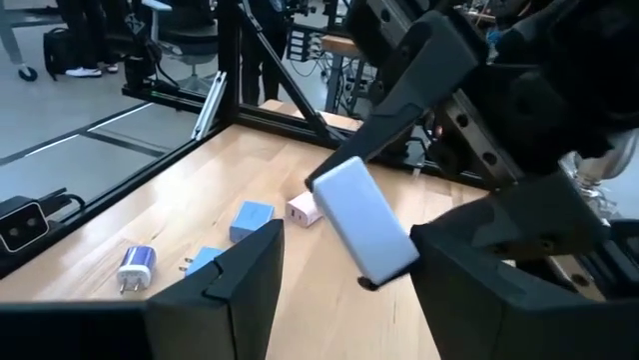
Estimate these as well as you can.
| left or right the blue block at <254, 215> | left |
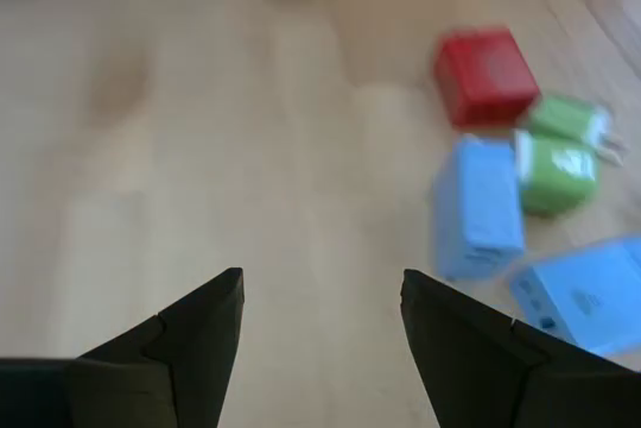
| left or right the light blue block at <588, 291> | right |
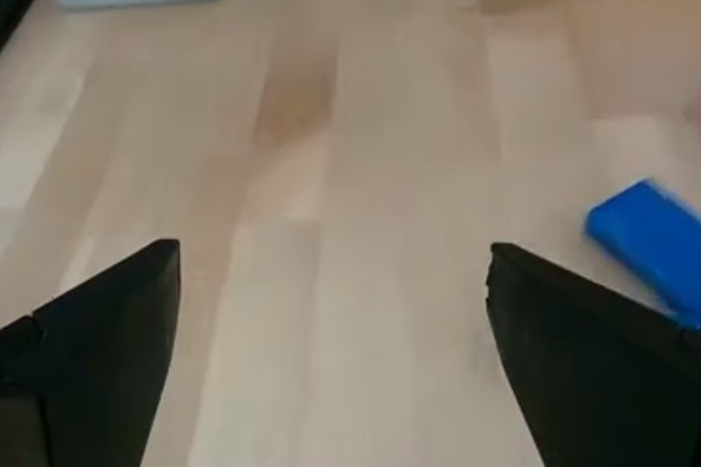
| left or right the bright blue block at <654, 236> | right |
